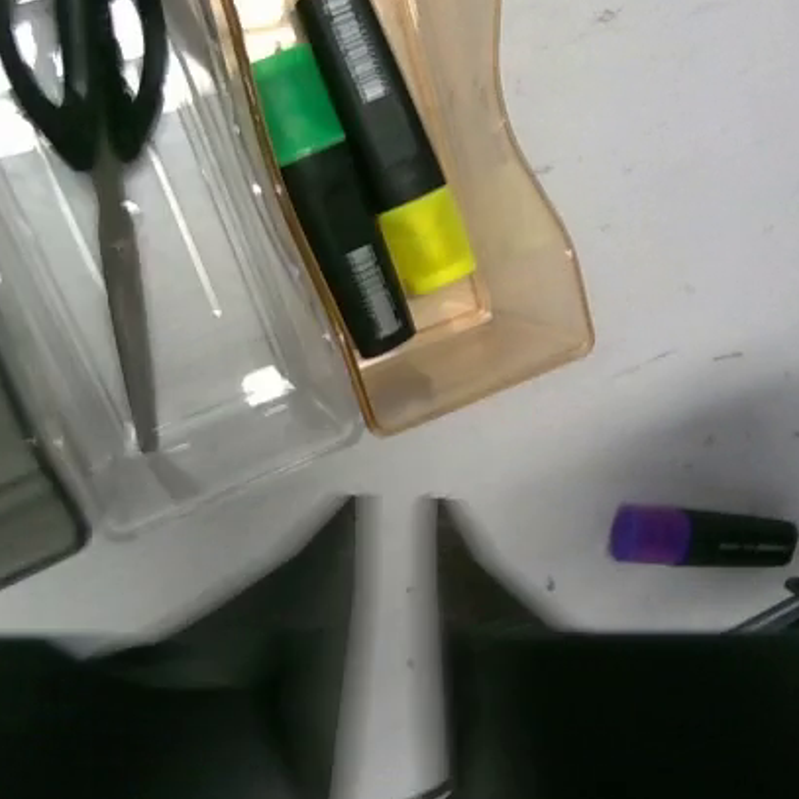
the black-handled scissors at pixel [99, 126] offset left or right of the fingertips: Left: 9 centimetres
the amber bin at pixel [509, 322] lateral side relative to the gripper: Right
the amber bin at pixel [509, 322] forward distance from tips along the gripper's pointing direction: 14 centimetres
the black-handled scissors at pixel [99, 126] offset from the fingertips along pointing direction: 12 centimetres
